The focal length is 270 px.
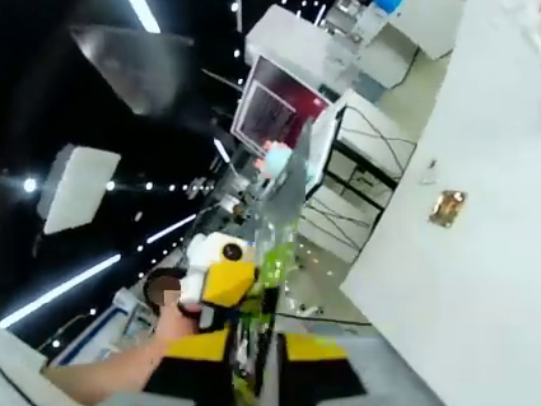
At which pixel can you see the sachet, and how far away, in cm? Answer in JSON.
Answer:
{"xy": [448, 206], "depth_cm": 33.9}

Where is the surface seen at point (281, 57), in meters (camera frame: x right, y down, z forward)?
(0.233, -2.513, 4.136)

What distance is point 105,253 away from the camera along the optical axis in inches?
162.37

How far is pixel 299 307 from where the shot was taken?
2.405 m

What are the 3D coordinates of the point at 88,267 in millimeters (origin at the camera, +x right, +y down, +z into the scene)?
(-3139, 1106, 3737)

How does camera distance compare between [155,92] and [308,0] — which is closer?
[155,92]

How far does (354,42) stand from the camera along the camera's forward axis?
3335mm

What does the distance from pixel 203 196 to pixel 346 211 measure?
4.466 meters

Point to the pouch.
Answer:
[273, 266]

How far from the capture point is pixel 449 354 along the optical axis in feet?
0.653

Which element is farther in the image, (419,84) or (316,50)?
(316,50)

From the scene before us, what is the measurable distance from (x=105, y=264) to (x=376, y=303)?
4.979 meters

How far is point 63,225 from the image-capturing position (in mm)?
2215

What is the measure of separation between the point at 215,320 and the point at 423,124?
2501mm

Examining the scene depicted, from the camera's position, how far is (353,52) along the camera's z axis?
3.346m

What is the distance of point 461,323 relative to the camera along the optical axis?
0.211m

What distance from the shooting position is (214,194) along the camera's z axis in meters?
5.539

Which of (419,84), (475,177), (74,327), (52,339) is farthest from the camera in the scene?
(74,327)

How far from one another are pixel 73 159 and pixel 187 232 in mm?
4104
